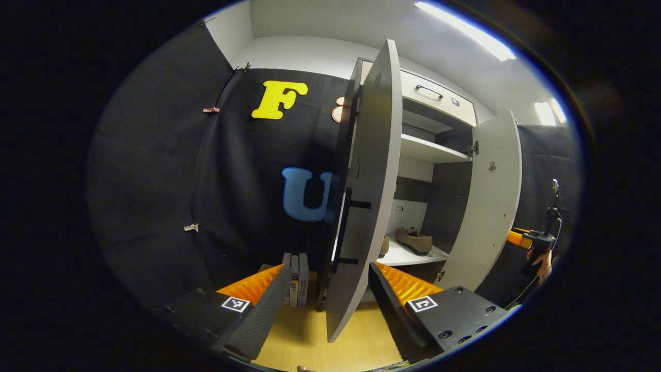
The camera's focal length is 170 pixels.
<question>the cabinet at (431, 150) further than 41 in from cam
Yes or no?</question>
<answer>no</answer>
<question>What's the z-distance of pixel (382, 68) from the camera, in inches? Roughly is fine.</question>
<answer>8 in from the camera.</answer>
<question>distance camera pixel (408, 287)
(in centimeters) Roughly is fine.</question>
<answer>It's about 9 cm away.</answer>
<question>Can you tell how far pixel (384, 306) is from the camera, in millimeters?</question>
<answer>79 mm from the camera.</answer>
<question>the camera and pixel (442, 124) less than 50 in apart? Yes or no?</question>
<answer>yes</answer>
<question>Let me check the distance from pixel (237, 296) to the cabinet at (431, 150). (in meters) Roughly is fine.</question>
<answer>It's about 0.65 m.</answer>
